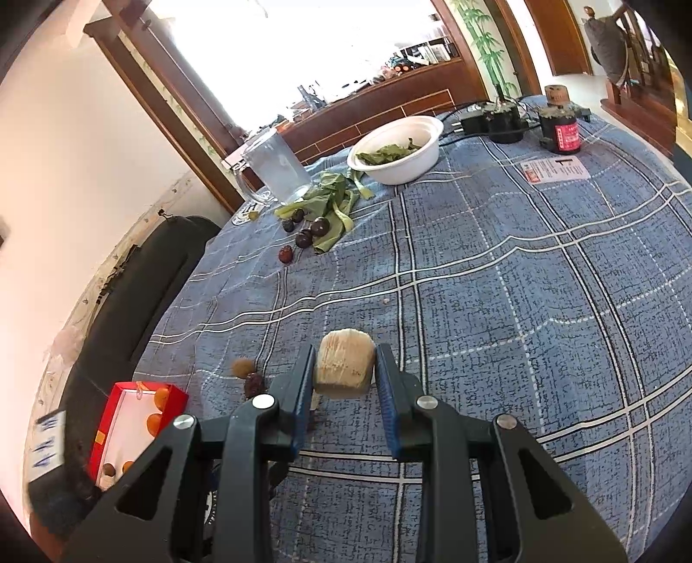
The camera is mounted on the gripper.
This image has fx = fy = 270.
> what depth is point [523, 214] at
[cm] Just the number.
20.4
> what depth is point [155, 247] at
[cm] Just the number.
106.7
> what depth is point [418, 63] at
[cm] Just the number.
71.6
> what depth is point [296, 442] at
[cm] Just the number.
6.8
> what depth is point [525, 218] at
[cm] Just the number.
20.1
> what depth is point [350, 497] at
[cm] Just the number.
13.2
